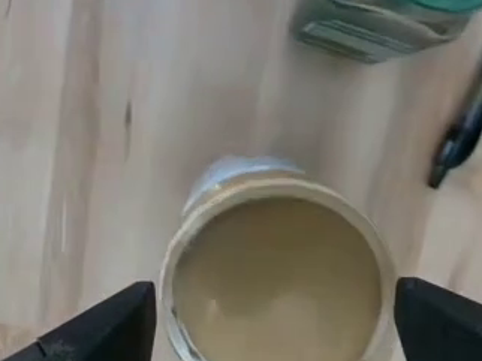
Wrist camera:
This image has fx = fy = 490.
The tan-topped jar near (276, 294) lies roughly 17 millimeters from the fingertips.
